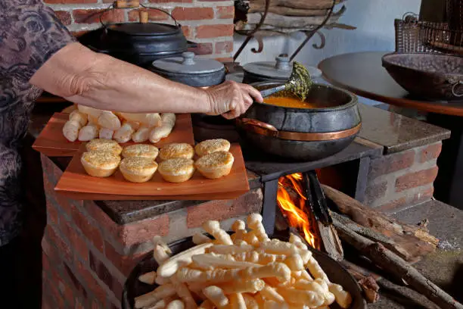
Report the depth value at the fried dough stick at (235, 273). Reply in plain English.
That's 1.58 m.

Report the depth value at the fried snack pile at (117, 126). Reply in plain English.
That's 2.11 m.

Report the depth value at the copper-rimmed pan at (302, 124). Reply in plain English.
That's 2.00 m.

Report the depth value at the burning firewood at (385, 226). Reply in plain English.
That's 2.24 m.

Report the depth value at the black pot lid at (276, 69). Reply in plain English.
That's 2.37 m.

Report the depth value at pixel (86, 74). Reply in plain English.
That's 1.80 m.

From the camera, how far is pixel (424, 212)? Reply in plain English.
Around 2.48 m.

